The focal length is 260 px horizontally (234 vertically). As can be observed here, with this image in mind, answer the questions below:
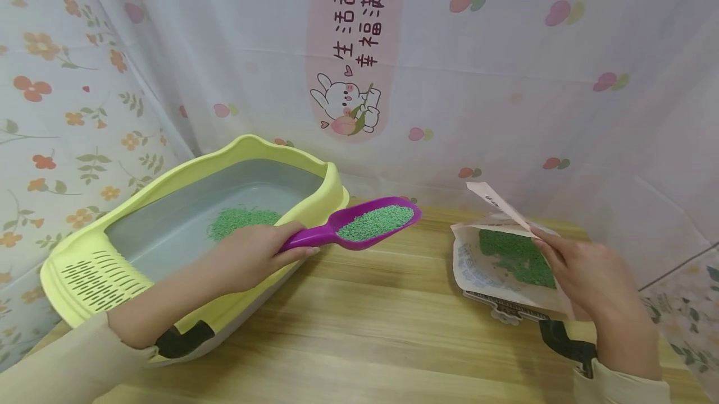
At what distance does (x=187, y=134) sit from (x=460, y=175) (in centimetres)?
66.6

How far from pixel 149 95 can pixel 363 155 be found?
18.03 inches

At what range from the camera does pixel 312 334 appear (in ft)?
1.401

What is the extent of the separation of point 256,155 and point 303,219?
0.253m

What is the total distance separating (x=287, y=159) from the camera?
61.0cm

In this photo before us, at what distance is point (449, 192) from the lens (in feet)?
2.169

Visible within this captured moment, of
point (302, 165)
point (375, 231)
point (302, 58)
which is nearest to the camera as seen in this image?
point (375, 231)

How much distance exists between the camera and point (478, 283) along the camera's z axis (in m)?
0.496

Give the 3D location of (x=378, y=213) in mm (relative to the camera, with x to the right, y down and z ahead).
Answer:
(35, 18, 396)

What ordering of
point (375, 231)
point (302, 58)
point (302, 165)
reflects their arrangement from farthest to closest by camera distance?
point (302, 165), point (302, 58), point (375, 231)

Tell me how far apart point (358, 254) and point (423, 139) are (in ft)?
1.000

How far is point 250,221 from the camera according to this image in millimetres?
584

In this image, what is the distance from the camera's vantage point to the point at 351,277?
0.513 m

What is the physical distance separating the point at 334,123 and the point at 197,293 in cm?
43.9

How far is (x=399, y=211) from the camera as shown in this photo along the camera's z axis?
396mm

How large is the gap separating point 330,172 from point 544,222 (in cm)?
52.2

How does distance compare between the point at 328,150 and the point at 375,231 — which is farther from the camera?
the point at 328,150

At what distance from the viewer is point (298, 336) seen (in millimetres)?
425

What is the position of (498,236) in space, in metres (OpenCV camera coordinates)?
(0.325, 0.085, 0.598)

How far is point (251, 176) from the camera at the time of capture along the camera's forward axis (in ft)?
2.047

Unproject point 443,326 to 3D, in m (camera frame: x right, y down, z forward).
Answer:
(0.150, 0.234, 0.449)
